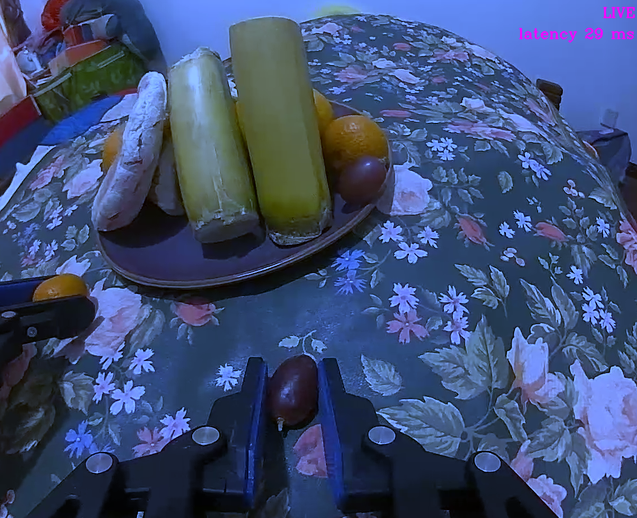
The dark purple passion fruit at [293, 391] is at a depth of 0.106 m.
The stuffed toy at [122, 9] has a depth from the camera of 1.083 m.
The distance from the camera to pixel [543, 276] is 0.158 m.
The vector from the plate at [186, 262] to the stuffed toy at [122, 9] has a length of 1.672 m.
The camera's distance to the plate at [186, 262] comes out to 0.170 m.
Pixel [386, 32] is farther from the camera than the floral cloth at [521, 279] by 0.325 m.
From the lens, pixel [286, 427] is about 0.110 m away.
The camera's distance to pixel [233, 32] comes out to 0.134 m.
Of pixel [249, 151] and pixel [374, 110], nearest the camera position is pixel [249, 151].
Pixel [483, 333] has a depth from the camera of 0.132 m.
